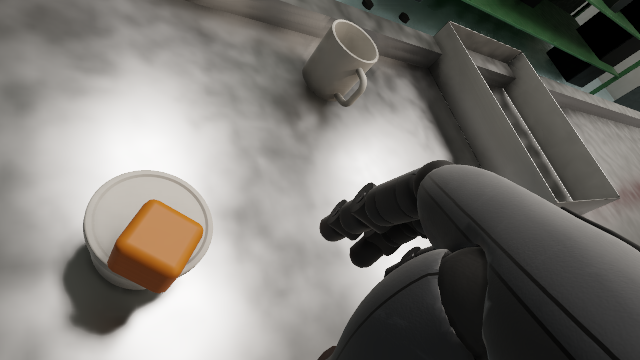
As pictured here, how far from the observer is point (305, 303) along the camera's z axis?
0.442 m

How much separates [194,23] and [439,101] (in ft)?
1.850

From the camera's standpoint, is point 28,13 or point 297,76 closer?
point 28,13

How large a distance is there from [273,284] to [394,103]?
484mm

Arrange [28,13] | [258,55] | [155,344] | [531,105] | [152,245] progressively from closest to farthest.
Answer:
[152,245] → [155,344] → [28,13] → [258,55] → [531,105]

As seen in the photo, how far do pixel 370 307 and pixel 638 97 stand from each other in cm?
728.9

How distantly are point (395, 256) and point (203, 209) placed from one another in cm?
30.4

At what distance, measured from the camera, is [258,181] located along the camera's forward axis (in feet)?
1.620

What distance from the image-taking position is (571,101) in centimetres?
141.1

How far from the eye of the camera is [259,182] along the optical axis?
49.4cm

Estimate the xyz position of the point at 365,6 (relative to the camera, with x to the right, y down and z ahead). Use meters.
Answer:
(0.380, -1.449, 3.228)

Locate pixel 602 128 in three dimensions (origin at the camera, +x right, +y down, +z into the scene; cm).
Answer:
(116.0, -21.2, 158.8)

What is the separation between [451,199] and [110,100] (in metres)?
0.442

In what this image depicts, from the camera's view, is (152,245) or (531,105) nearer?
(152,245)

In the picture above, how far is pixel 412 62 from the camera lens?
0.909 meters

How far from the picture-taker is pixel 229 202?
455 mm

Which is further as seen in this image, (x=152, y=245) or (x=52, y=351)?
(x=52, y=351)

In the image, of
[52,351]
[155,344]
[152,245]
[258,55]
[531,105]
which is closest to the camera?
[152,245]

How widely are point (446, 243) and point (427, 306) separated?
0.023 metres

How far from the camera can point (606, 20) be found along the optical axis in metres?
5.332

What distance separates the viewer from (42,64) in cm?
41.6

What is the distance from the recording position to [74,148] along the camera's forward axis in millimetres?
389

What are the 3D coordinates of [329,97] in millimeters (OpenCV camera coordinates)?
(16, -139, 650)
